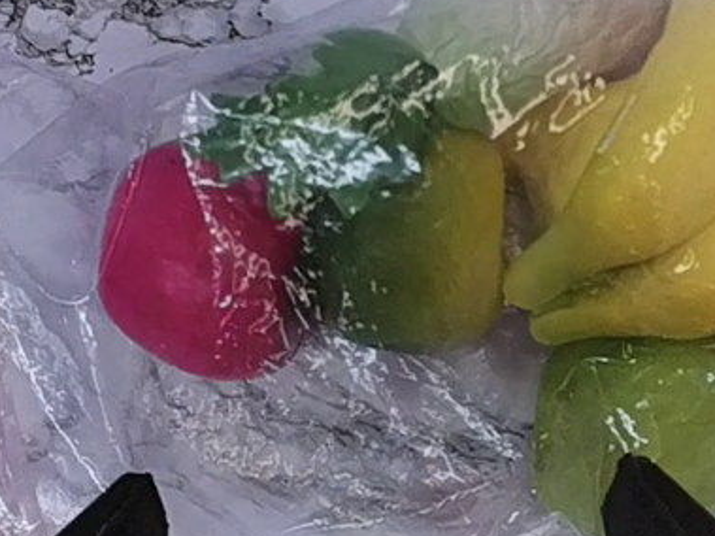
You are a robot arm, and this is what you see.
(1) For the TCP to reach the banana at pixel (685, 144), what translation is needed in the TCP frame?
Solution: Right: 0.066 m; up: 0.036 m; forward: 0.059 m
